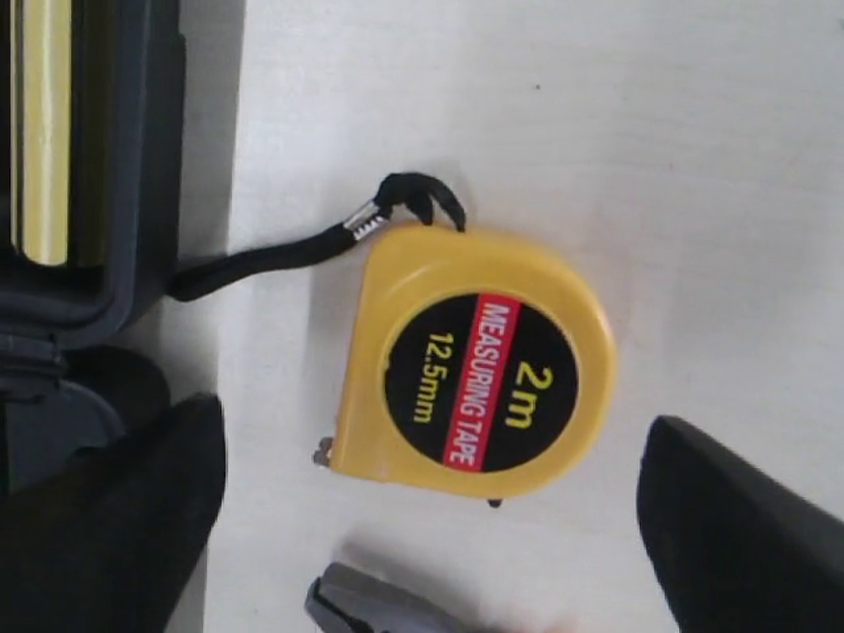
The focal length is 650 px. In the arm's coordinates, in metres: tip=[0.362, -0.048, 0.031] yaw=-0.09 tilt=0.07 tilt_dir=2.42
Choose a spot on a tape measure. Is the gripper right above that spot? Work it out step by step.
Tape measure: pixel (480, 364)
Going straight down, the gripper lands at: (431, 420)
Error right in the picture: about 0.010 m
Error up in the picture: about 0.013 m
Picture right, in the arm's axes = (cos(yaw), sin(yaw)) = (cos(-0.09), sin(-0.09)) = (0.996, -0.090)
Picture up, in the arm's axes = (-sin(yaw), cos(yaw)) = (0.090, 0.996)
Move = error right * picture right + error up * picture up = 0.010 * (0.996, -0.090) + 0.013 * (0.090, 0.996) = (0.011, 0.012) m
Goal = tip + move = (0.362, -0.048) + (0.011, 0.012) = (0.373, -0.036) m
Distance to move = sqrt(0.011^2 + 0.012^2) = 0.016 m
Lined up (within 0.02 m)? 0.016 < 0.02, so yes
